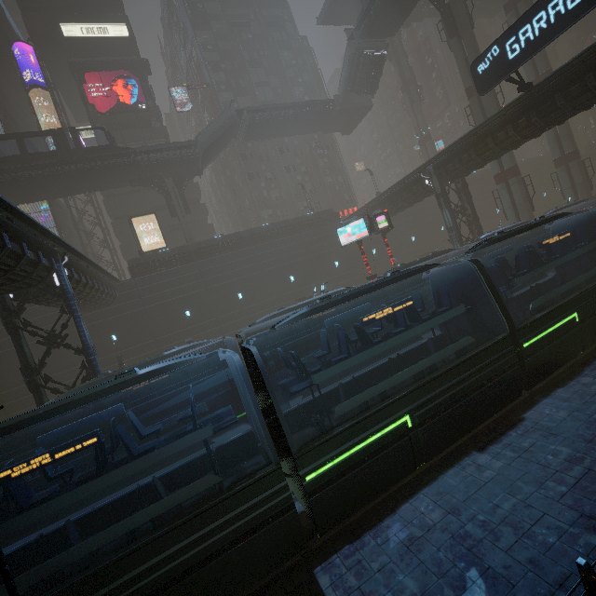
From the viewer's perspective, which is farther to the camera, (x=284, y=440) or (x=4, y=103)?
(x=4, y=103)

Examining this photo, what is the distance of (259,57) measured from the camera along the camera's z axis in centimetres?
4562

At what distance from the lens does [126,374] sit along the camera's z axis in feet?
23.1

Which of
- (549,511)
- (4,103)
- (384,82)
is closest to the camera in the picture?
(549,511)

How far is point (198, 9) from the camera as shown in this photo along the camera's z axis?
42656 millimetres

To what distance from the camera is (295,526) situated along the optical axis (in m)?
6.88

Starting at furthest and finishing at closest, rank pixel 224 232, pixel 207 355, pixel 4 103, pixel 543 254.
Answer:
pixel 224 232, pixel 4 103, pixel 207 355, pixel 543 254

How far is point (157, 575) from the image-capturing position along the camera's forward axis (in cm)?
580

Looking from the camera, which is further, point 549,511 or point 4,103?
point 4,103

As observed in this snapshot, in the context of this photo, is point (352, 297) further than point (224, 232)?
No

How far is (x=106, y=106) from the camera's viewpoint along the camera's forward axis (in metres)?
36.9

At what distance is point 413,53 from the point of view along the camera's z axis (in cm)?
6319

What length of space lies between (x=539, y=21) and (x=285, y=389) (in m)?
20.7

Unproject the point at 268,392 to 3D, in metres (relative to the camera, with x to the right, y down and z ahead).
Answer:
(-0.70, 2.25, 7.09)

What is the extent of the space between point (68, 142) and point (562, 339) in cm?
3872

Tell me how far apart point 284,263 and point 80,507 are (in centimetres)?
2786

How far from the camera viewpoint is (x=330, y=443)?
7.29 meters

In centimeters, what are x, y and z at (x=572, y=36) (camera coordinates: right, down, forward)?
(6091, -5802, 6619)

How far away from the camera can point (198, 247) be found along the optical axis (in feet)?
101

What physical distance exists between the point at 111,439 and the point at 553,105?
25.3 m

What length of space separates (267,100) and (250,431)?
5017cm

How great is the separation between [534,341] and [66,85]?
210 feet

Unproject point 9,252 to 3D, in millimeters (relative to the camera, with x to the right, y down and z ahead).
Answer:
(-10881, -1705, 11250)
